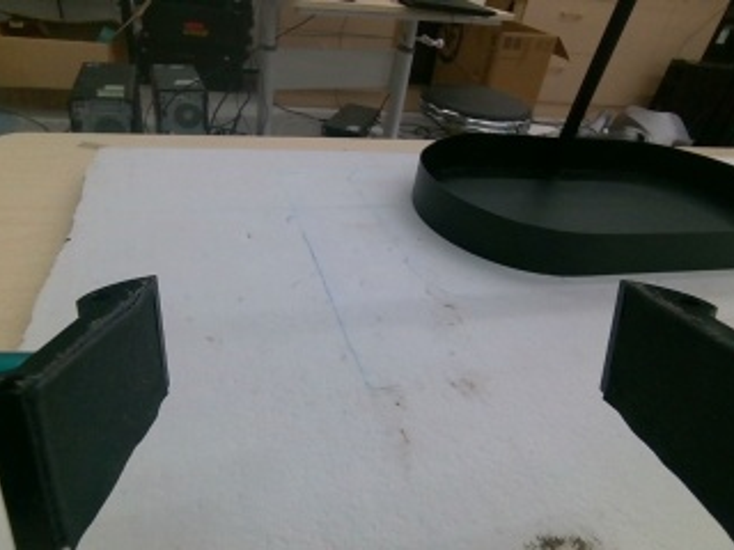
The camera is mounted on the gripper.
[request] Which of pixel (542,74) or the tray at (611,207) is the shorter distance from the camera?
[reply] The tray at (611,207)
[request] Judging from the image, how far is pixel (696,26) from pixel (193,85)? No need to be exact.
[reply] 8ft
